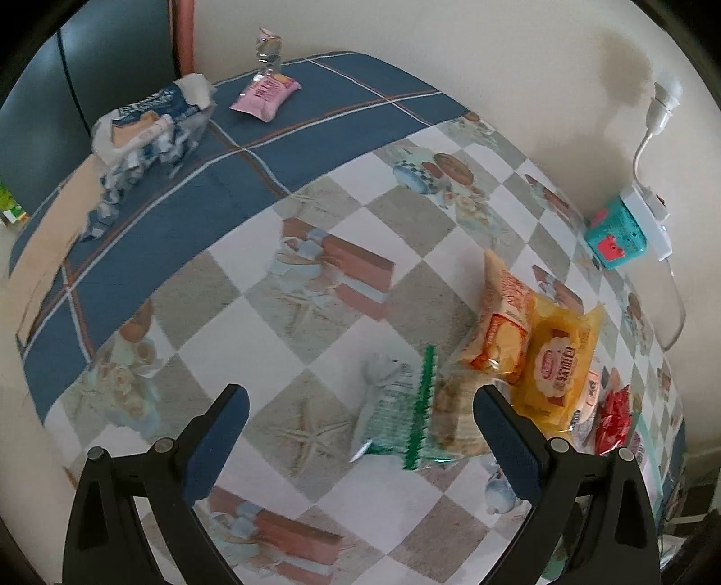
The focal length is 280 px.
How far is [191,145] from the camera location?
0.660 feet

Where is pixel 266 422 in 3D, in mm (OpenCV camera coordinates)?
(-57, 70, 155)

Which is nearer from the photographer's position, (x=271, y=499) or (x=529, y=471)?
(x=529, y=471)

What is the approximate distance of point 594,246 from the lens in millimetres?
297

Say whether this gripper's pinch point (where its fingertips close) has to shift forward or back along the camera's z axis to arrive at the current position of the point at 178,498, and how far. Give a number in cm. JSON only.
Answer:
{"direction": "back", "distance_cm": 8.7}

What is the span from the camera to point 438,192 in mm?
252

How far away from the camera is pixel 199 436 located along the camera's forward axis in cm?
6.8

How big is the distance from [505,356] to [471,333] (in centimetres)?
4.2

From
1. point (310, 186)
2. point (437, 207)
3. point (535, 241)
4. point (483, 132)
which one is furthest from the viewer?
point (483, 132)

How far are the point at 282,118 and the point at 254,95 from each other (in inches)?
1.82

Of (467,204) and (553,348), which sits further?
(467,204)

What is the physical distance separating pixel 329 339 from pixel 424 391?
7.3cm

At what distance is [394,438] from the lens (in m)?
0.143

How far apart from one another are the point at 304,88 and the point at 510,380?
0.414 metres

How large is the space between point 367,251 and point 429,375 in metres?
0.111

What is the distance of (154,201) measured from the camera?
0.186m

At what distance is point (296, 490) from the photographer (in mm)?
143

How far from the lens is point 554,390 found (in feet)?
0.492

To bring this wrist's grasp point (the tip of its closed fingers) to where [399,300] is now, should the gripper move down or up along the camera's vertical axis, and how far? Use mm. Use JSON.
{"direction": "up", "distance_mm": 41}

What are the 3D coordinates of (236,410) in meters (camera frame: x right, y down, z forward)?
(-0.046, 0.038, 0.092)

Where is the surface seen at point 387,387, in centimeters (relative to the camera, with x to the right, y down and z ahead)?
(1.6, 4.5, 15.5)

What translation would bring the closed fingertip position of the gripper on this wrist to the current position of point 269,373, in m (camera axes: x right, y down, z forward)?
(-0.056, 0.006, 0.035)

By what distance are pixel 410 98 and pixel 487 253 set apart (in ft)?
0.985

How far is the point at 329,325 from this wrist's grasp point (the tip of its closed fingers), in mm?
63

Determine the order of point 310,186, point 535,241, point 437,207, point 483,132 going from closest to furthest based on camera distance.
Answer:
point 310,186
point 437,207
point 535,241
point 483,132

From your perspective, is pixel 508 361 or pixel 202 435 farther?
pixel 508 361

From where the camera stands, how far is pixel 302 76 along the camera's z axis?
11.86 inches
